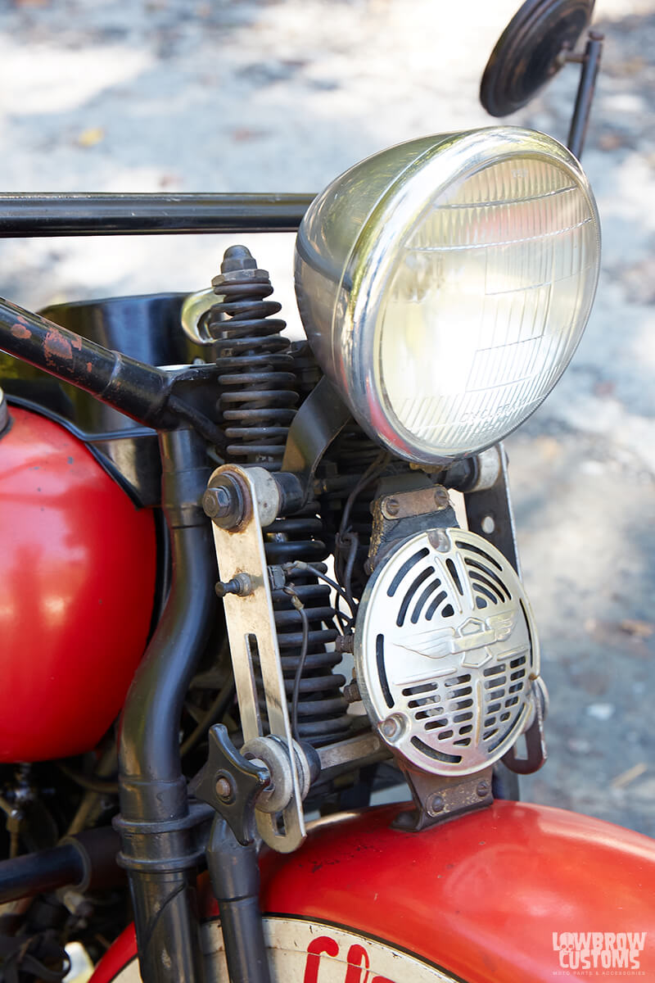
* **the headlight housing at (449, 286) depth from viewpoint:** 34.8 inches.
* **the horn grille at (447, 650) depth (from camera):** 36.5 inches.
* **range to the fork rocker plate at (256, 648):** 37.8 inches.
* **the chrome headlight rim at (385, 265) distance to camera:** 33.1 inches.
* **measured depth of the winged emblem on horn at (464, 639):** 36.8 inches.
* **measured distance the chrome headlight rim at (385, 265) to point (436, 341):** 2.7 inches.
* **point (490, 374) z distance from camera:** 36.0 inches.
